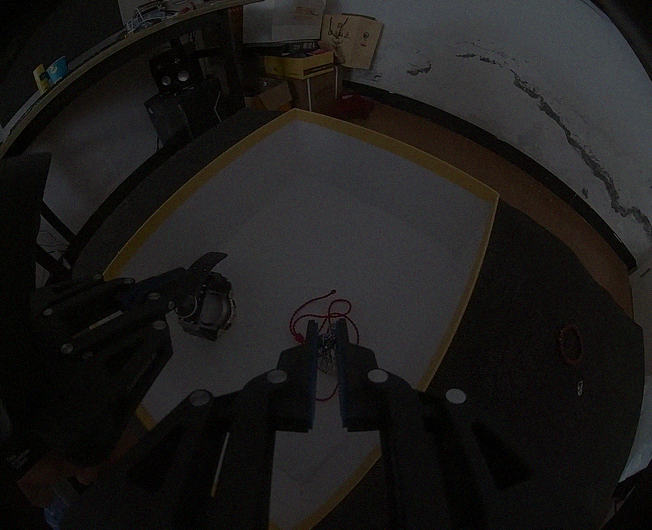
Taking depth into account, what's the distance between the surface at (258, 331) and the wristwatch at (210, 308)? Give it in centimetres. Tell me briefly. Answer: approx 5.3 cm
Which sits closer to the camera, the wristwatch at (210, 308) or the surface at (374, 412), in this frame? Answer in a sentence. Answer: The surface at (374, 412) is closest.
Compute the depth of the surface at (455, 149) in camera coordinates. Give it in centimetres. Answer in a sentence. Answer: It's 110.0 cm away.
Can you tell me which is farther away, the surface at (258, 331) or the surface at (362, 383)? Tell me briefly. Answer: The surface at (258, 331).
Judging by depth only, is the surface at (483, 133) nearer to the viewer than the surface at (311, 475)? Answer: No.
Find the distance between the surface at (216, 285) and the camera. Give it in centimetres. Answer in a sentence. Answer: The surface at (216, 285) sits about 21.9 cm away.
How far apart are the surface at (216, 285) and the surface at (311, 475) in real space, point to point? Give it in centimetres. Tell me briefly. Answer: About 19.8 cm apart.
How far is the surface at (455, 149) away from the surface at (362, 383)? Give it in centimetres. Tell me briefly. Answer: Estimated: 139.3 cm.
